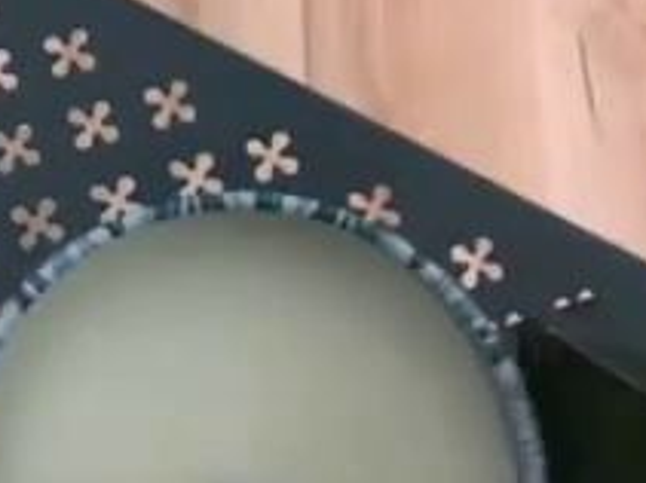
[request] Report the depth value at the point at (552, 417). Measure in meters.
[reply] Approximately 0.106 meters
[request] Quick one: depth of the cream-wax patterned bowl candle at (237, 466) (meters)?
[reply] Approximately 0.096 meters
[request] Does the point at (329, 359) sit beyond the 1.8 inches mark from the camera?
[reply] Yes
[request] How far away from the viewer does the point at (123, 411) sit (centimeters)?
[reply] Approximately 9.5 centimeters
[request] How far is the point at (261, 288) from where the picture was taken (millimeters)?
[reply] Approximately 101 millimeters
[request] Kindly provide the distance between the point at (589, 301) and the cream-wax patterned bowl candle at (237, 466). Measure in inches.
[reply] Approximately 2.7 inches
